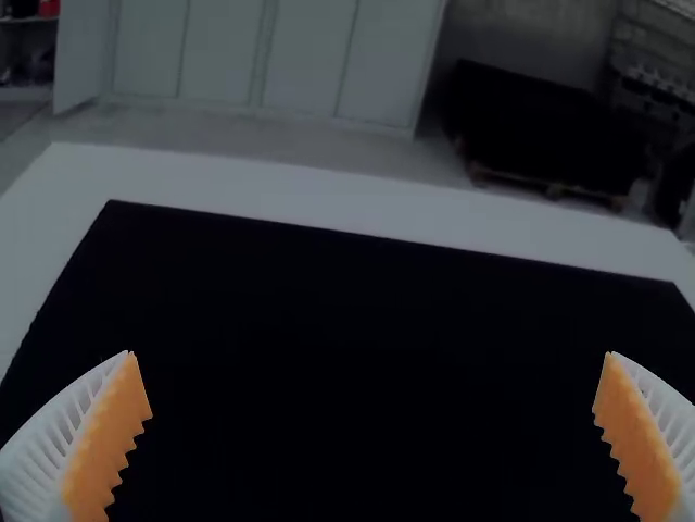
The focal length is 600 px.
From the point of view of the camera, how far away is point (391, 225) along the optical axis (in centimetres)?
96.1

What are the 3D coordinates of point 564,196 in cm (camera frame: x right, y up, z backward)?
(106.4, 43.4, -328.2)

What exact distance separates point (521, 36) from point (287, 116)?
1.699 meters

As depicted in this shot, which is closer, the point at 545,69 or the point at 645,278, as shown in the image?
the point at 645,278

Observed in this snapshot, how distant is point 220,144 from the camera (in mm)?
2990

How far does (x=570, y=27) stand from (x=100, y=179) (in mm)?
3676

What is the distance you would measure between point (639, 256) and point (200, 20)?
115.51 inches

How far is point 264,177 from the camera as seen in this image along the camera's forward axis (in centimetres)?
102.9

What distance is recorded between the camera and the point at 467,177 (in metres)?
3.247

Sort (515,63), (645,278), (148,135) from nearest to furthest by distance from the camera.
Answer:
(645,278) → (148,135) → (515,63)

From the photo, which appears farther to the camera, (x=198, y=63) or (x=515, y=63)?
(x=515, y=63)

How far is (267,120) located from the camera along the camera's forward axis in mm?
3441

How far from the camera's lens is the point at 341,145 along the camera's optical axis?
3291 mm

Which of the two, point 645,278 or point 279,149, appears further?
point 279,149

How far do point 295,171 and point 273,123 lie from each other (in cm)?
246.5

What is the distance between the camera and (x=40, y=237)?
730 millimetres

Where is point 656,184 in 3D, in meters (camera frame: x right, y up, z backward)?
(1.764, 0.556, -3.397)

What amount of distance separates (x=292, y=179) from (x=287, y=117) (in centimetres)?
258.6

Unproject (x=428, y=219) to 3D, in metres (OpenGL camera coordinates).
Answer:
(0.083, 0.089, -1.010)

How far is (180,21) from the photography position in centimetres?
308.7

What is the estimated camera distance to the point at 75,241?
740mm

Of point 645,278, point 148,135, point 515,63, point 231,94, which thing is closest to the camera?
point 645,278

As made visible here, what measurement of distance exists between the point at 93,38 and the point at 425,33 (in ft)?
6.568
